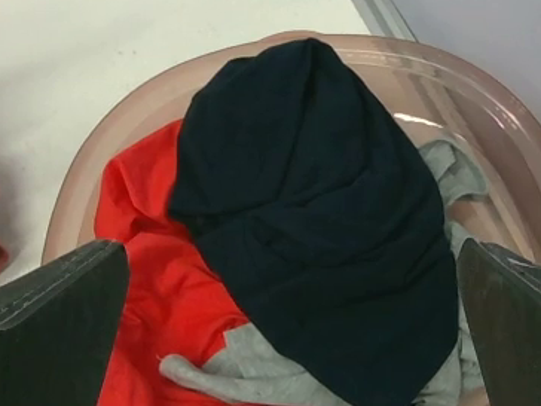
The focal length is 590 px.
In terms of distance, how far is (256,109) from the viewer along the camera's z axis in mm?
488

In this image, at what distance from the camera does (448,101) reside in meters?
0.518

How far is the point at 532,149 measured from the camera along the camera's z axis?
467mm

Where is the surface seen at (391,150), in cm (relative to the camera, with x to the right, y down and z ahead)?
(10.3, -4.4, 49.2)

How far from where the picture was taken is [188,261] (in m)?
0.520

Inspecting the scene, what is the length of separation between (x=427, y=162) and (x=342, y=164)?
10.3 centimetres

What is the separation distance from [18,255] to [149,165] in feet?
0.619

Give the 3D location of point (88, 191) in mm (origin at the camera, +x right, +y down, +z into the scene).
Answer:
(-156, -11, 509)

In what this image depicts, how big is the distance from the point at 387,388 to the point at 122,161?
0.288m

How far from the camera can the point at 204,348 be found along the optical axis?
1.617 ft

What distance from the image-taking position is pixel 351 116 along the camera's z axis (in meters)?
0.488

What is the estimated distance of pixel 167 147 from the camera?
0.527 m

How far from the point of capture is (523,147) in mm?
473

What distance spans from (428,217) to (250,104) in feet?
0.573

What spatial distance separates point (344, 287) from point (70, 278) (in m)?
0.360

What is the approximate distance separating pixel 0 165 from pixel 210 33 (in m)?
0.274

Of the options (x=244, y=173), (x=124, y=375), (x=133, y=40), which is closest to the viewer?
(x=124, y=375)

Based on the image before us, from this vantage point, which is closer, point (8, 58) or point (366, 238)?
point (366, 238)

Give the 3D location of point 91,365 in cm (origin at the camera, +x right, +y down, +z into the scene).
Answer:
(-3.7, 3.3, 12.4)

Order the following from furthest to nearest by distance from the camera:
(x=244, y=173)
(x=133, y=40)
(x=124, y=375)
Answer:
(x=133, y=40) > (x=244, y=173) > (x=124, y=375)

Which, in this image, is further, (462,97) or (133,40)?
(133,40)

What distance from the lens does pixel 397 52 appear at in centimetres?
51.5

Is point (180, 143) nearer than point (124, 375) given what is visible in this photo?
No
